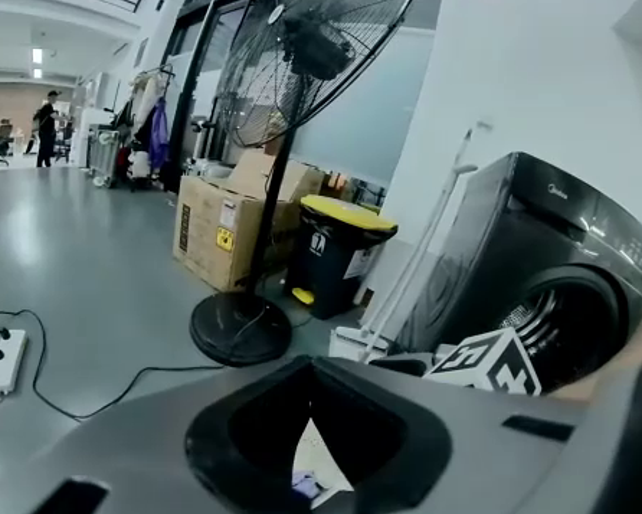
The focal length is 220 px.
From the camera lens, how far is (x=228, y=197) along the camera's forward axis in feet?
2.743

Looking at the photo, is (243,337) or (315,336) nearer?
(243,337)

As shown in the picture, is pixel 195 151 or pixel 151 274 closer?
pixel 151 274

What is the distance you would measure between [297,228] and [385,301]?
2.508ft

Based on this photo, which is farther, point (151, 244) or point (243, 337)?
point (151, 244)

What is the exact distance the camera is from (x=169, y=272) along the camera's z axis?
3.199 ft

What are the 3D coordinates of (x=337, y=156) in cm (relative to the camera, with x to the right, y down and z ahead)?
(13.2, -76.4, 154.5)

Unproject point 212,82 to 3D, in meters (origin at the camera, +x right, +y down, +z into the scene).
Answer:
(-1.186, -1.936, 1.815)

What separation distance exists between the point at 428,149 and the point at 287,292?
109.3cm

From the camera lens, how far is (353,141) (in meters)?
1.467

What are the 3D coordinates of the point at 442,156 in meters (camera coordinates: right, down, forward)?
(0.629, -0.508, 0.972)

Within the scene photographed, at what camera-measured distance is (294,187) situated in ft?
3.766

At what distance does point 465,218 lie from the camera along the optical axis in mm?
621

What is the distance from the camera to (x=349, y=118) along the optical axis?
143.2cm

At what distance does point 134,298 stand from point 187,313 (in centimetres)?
24.6

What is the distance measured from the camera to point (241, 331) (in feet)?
2.451

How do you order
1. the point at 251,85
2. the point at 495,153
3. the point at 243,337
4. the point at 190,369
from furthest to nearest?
the point at 251,85 → the point at 495,153 → the point at 243,337 → the point at 190,369

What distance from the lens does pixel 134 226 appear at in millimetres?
1273

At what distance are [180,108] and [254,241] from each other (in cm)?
247.1

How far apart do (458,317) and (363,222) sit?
0.545 m

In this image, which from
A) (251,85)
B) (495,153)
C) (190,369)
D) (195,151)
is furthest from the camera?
(195,151)

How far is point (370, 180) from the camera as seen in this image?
58.67 inches

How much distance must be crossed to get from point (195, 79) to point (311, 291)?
114.51 inches
